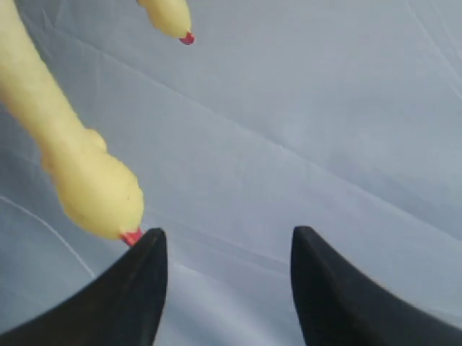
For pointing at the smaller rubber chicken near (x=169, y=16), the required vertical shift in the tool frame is up.
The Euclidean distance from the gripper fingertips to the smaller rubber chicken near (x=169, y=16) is 26 centimetres.
